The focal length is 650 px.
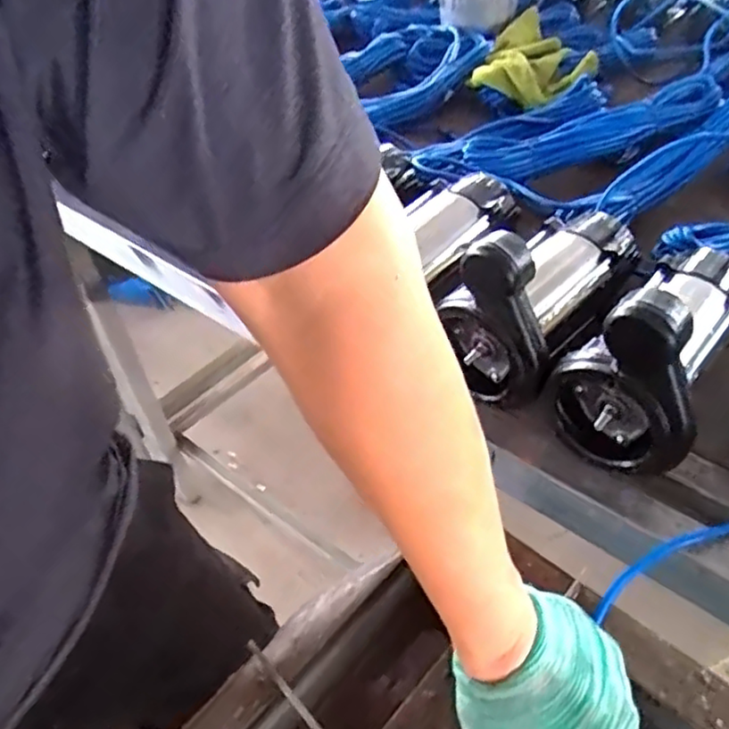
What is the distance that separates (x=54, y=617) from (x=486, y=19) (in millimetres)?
1183

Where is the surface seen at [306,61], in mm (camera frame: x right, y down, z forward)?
(-20, -104, 228)

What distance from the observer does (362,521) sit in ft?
5.30

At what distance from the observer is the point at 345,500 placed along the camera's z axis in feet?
5.46

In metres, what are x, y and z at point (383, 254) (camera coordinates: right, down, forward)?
(0.007, -0.043, 0.254)

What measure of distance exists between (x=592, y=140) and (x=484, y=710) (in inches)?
31.98

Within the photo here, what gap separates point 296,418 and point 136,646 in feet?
4.00

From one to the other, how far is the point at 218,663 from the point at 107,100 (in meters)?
0.60

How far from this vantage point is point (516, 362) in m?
0.56

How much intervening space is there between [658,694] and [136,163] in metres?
0.45

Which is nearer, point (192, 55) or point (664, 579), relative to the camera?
point (192, 55)

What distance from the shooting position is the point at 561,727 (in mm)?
351

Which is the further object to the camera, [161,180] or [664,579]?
[664,579]

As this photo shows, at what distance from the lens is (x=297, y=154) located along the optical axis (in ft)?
0.77

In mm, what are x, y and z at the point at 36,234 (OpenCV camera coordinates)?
(-111, -44, 227)

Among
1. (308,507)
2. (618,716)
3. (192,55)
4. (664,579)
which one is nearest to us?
(192,55)

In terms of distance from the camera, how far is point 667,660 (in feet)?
1.44

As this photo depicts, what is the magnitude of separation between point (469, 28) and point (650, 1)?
345 millimetres

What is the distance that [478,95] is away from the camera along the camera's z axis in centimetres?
108.1

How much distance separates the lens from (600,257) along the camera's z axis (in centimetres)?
64.7

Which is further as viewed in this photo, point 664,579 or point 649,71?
point 649,71

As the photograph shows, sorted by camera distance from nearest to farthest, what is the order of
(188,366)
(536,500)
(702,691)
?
(702,691), (536,500), (188,366)

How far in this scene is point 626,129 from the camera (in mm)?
887
